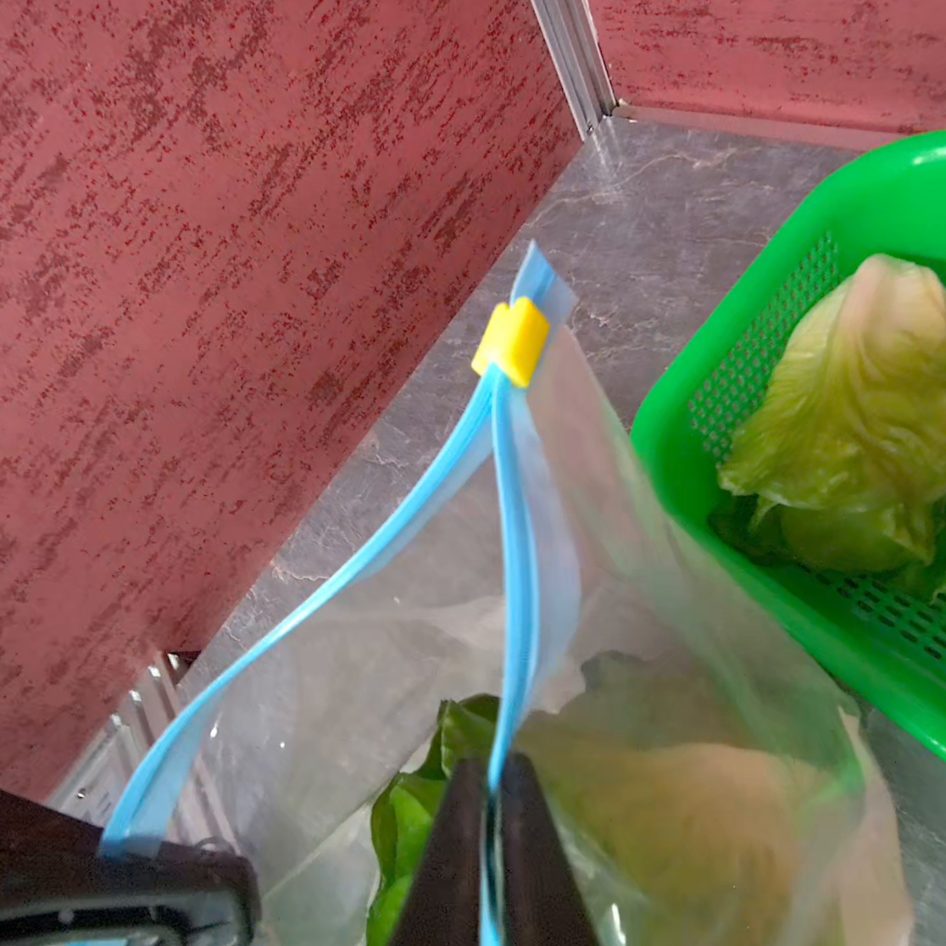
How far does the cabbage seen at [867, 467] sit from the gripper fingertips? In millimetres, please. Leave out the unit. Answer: 238
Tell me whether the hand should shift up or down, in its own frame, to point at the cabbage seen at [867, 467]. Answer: down
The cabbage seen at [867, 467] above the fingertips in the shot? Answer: yes
